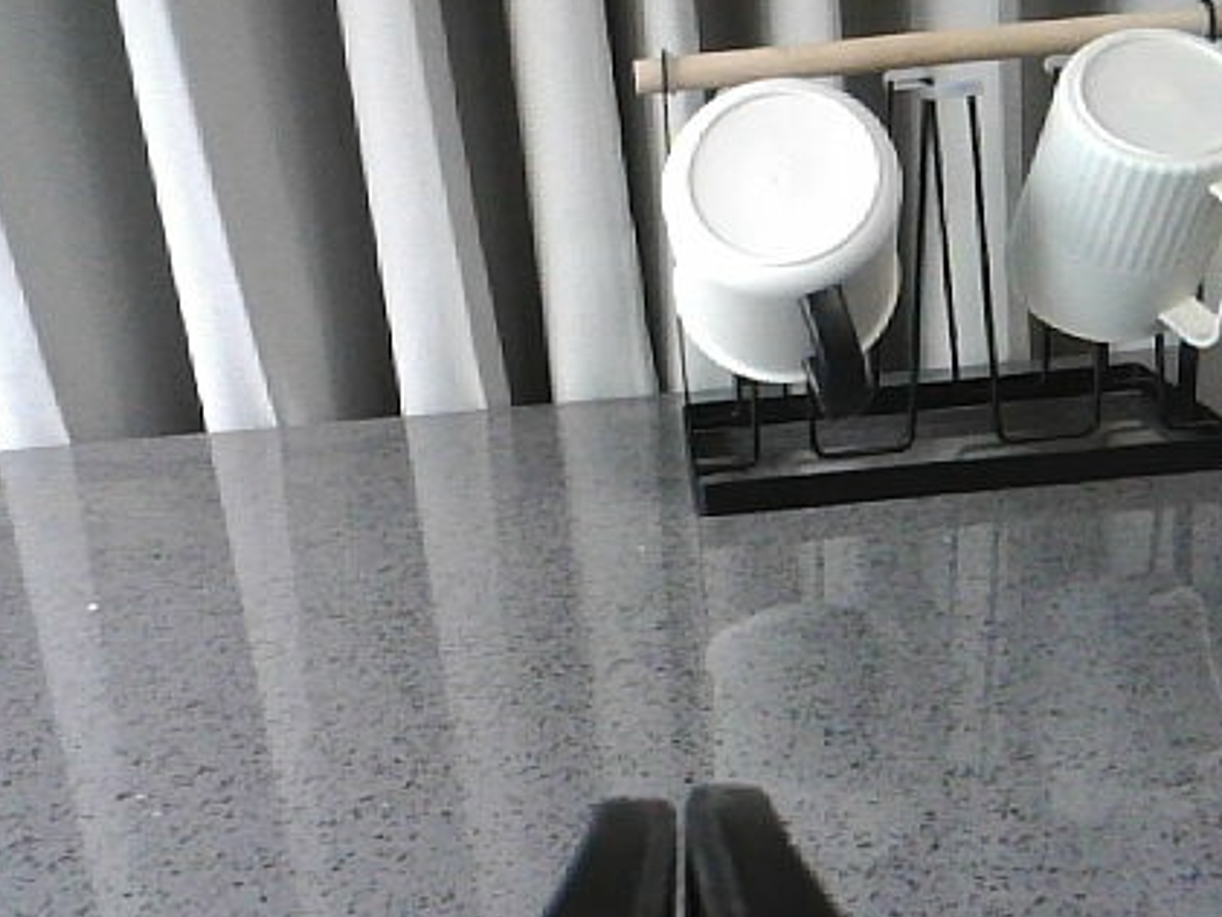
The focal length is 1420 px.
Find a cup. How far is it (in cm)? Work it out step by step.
Location: (1136, 184)
Edges: (1116, 340), (1211, 44)
Span in pixels = √((1211 − 1116)² + (340 − 44)²) = 311 px
True span ≈ 11.8 cm
Distance = focal length × true span / span in pixels = 1420 × 11.8 / 311 = 53.9 cm
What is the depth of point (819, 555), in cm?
53.8
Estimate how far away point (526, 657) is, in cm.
47.3
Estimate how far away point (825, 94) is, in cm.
52.5
